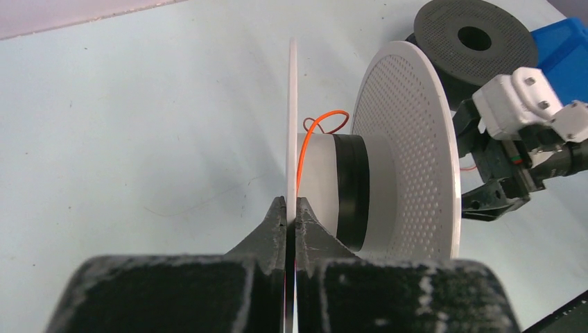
Relative to the camera, point (45, 210) sits at a depth of 38 centimetres.
Between point (71, 198) and point (154, 82), the greater distance from the camera belongs to point (154, 82).
The depth at point (118, 216) is 38 centimetres.
Of point (518, 160) and point (152, 146), the more remote from the camera is point (152, 146).
Looking through the camera, point (115, 115) is about 44 centimetres away.
The distance from point (71, 198) to point (118, 216) is 7 centimetres.
From point (152, 146) to point (154, 82) it is 12 centimetres.
